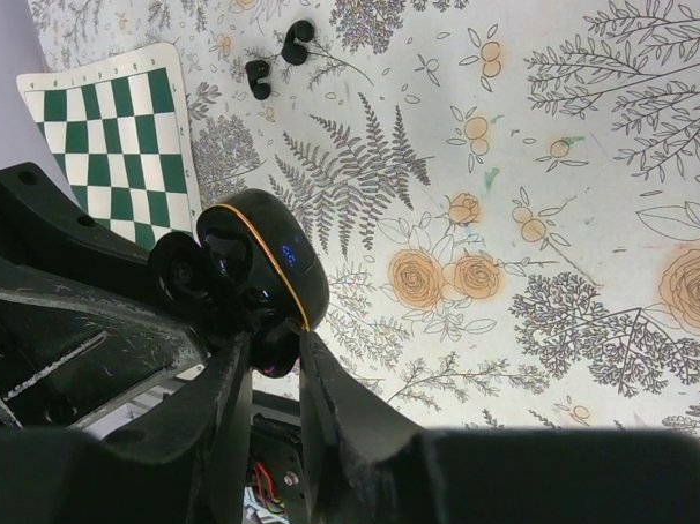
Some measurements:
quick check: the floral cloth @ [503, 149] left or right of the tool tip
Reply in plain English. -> The floral cloth? right.
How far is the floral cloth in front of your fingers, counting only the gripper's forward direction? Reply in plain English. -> Approximately 13.3 centimeters.
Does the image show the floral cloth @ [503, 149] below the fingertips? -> No.
